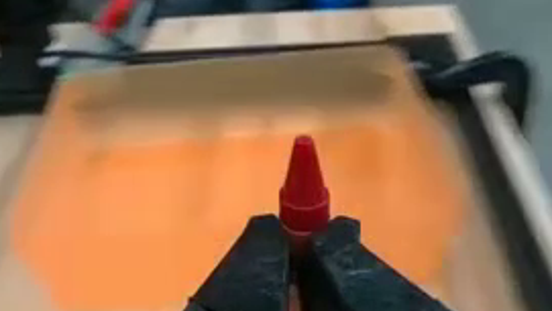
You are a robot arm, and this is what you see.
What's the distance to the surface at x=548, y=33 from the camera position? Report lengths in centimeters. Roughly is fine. Depth: 259 cm.
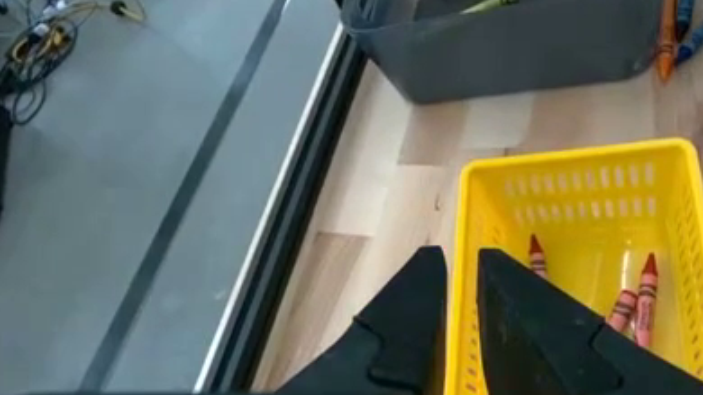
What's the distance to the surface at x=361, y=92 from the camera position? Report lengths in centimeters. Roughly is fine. Depth: 45 cm.
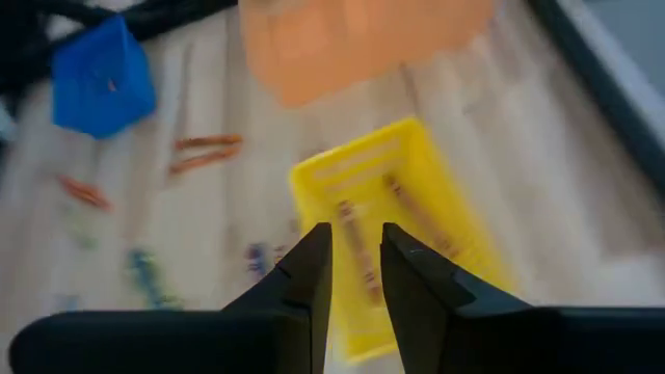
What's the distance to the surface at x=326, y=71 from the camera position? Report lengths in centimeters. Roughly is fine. Depth: 34 cm.
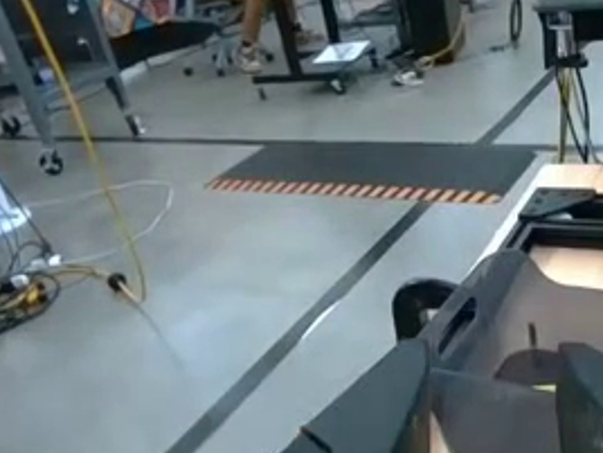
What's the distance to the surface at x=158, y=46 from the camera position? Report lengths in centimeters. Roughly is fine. Depth: 563 cm.
